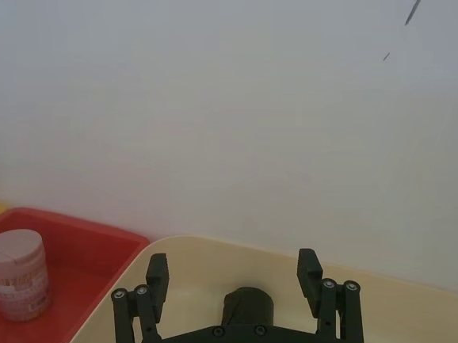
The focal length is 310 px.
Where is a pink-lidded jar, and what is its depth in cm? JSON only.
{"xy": [12, 255], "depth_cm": 28.0}
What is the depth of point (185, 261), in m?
0.352
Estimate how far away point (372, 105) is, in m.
0.251
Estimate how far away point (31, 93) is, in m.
0.320
